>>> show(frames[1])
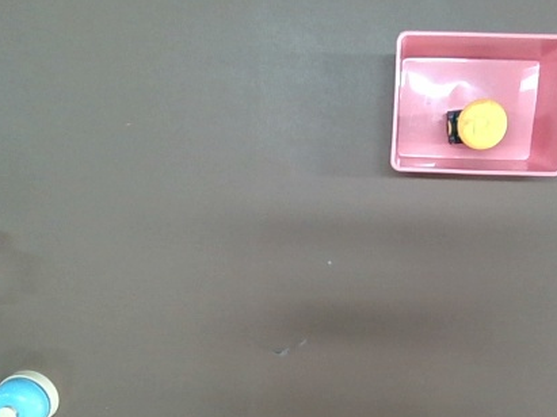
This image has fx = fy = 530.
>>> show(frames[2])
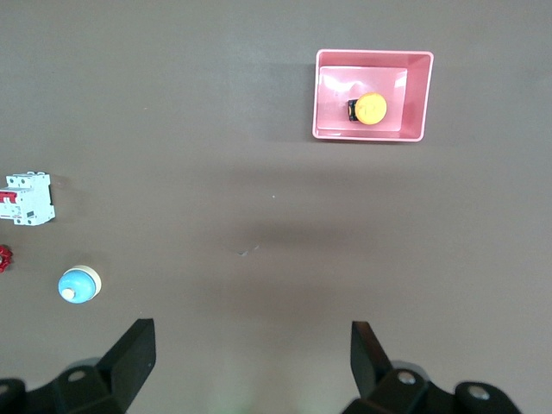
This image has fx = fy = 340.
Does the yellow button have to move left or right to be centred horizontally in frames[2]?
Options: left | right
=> left
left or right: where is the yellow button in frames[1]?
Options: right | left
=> right
